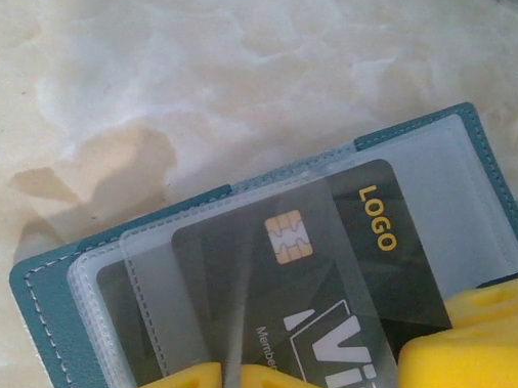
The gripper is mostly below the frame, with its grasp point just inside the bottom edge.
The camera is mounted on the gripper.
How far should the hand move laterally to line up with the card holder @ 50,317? Just about 4.0 centimetres to the left.
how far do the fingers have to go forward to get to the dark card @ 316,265 1.9 centimetres more.
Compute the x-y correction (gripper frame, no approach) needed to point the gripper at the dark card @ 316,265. Move the gripper 2.1 centimetres to the right and 2.1 centimetres up.
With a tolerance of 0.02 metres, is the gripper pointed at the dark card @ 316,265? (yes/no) No.
